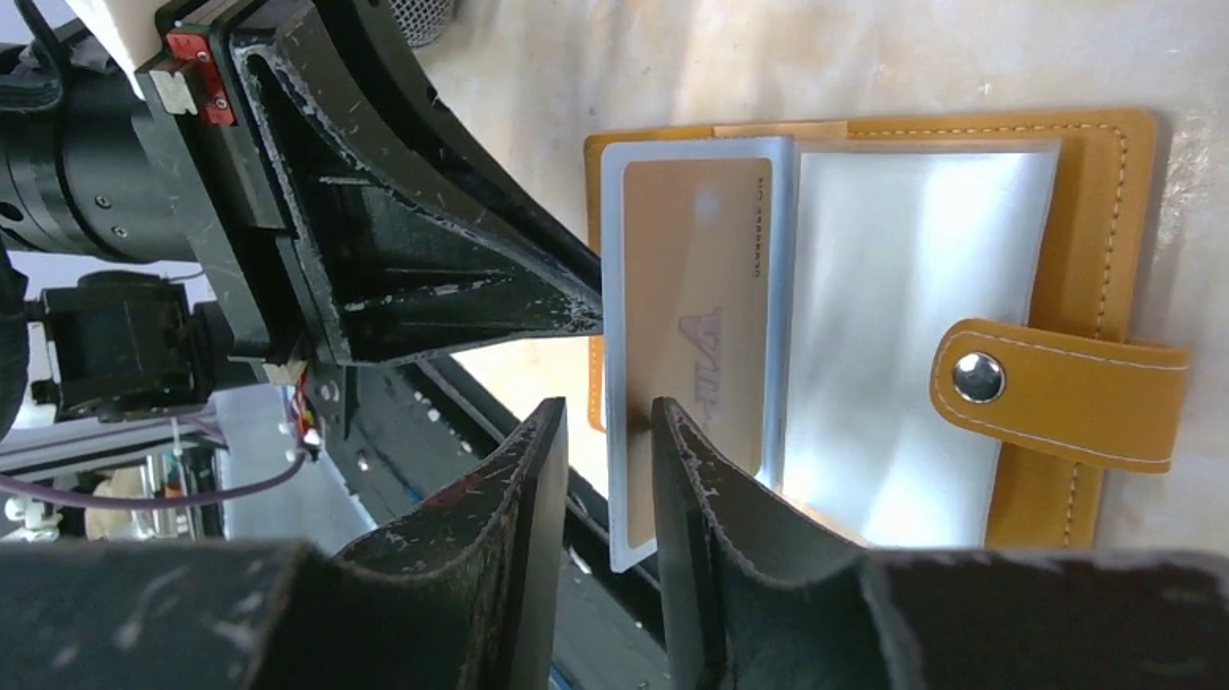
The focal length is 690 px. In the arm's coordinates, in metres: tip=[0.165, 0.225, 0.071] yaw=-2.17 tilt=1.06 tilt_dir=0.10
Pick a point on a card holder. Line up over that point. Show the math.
Card holder: pixel (1086, 414)
Going straight down, the gripper lands at: (609, 409)
Gap right in the picture: about 0.078 m
Gap up in the picture: about 0.008 m
Picture right, in the arm's axes = (cos(yaw), sin(yaw)) = (cos(-2.17), sin(-2.17)) = (-0.564, -0.826)
Picture up, in the arm's axes = (-sin(yaw), cos(yaw)) = (0.826, -0.564)
Move = gap right * picture right + gap up * picture up = 0.078 * (-0.564, -0.826) + 0.008 * (0.826, -0.564) = (-0.037, -0.069) m
Target = tip + move = (0.165, 0.225) + (-0.037, -0.069) = (0.128, 0.156) m
Length of the move = sqrt((-0.037)^2 + (-0.069)^2) = 0.078 m
Lined up before the move (within 0.02 m)? 0.078 >= 0.02, so no
